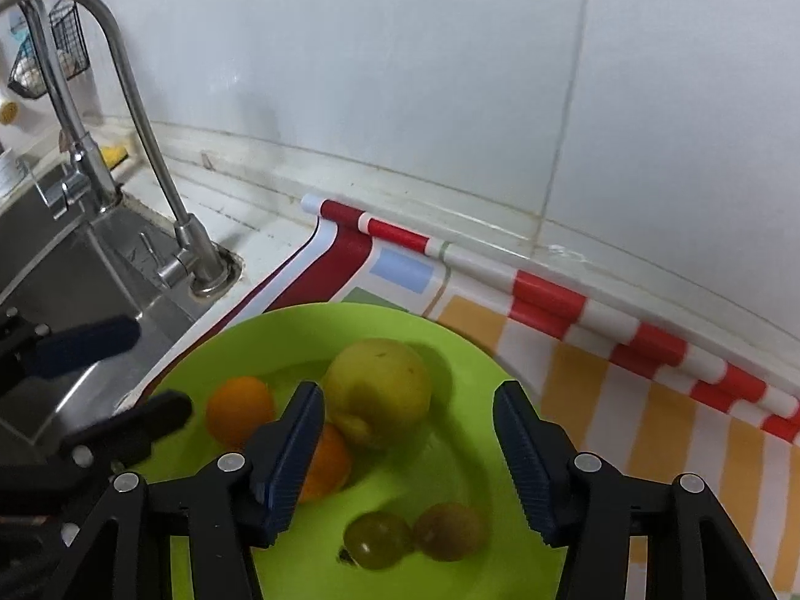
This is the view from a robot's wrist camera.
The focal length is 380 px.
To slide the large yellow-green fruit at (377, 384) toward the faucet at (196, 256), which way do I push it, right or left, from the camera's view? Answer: left
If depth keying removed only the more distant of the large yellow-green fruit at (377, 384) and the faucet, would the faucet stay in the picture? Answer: no
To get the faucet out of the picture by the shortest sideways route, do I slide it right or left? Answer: left
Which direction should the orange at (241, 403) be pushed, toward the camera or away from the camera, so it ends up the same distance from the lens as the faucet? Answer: away from the camera
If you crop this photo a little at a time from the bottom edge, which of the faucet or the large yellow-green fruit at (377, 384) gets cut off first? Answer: the large yellow-green fruit
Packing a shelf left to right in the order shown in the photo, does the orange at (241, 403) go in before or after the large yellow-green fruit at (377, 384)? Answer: before
